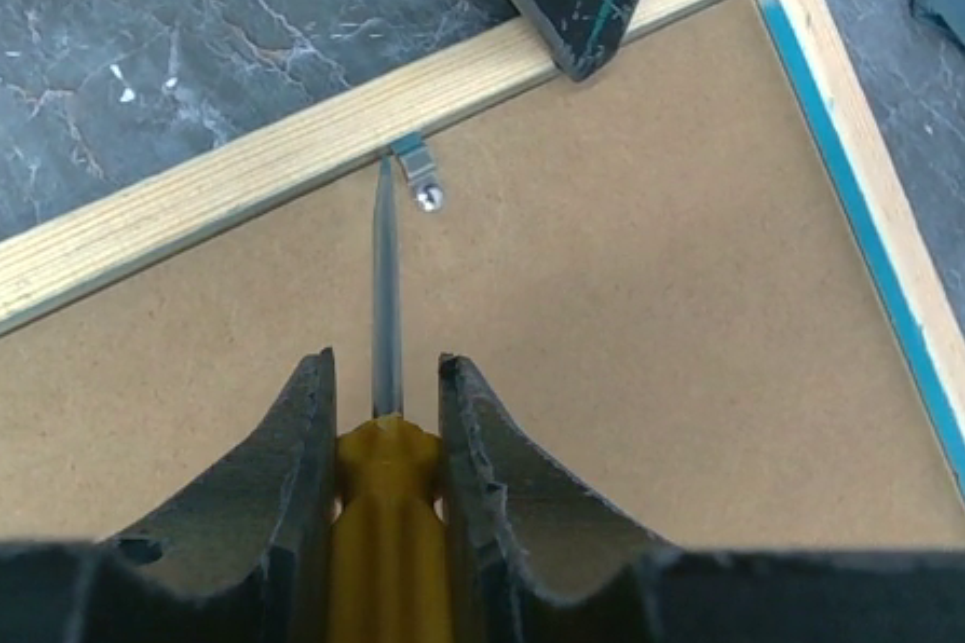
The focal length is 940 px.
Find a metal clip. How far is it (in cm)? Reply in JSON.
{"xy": [411, 152], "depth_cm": 22.4}
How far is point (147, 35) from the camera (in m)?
0.213
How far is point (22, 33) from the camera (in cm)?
20.5
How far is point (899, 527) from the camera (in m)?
0.264
